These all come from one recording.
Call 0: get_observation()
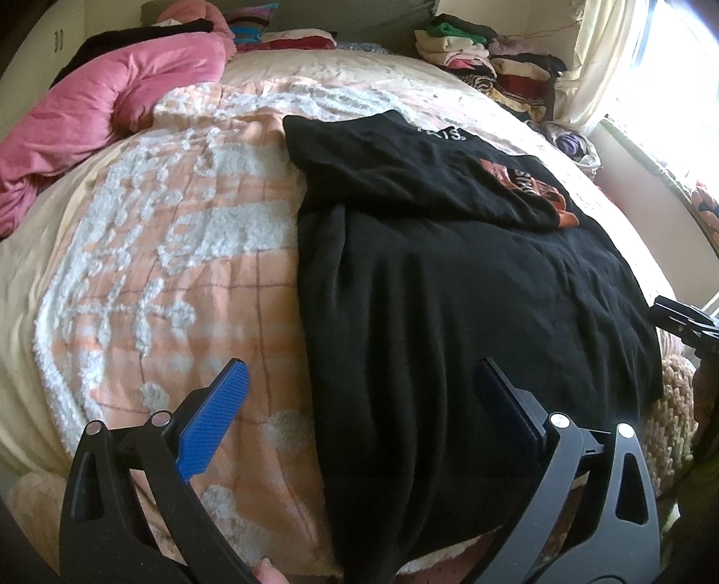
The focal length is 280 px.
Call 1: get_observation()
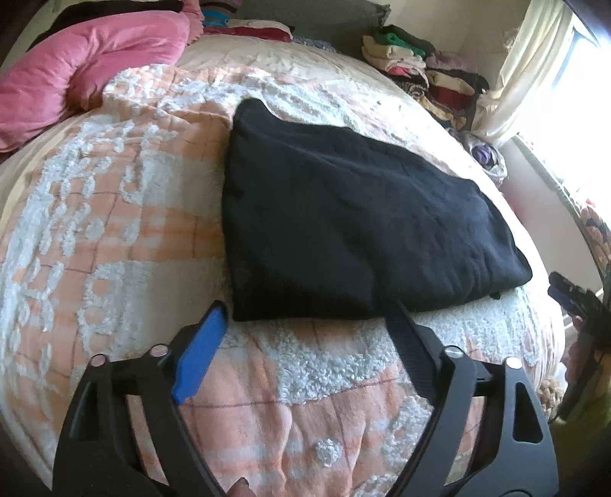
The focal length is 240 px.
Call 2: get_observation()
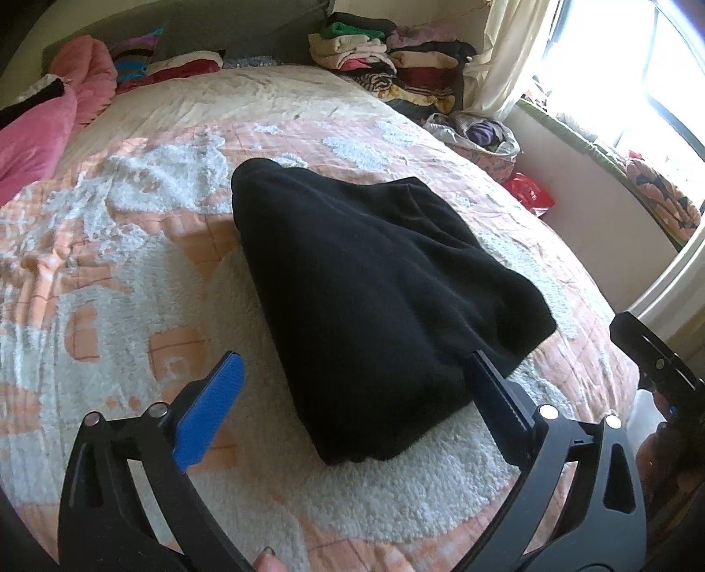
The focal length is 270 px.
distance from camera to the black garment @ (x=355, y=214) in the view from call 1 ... 7 inches
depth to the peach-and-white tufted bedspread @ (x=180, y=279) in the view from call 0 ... 6 inches
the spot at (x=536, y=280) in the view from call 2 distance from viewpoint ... 11 inches
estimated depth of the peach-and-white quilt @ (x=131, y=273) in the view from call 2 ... 7 inches
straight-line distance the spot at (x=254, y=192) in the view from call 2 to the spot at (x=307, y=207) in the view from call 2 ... 2 inches
